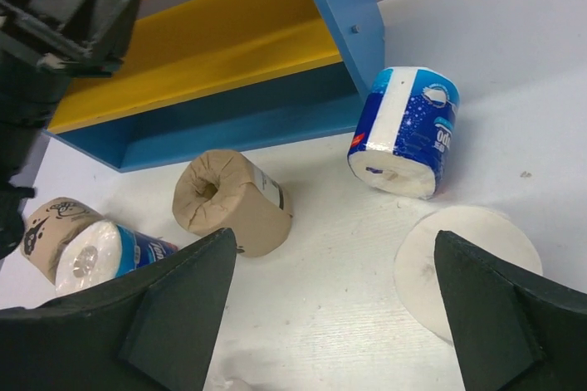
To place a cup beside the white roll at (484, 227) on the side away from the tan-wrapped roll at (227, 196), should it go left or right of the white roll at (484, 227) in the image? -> Right
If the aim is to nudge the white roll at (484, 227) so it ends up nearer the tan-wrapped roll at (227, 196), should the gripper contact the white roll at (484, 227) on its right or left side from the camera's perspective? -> Right
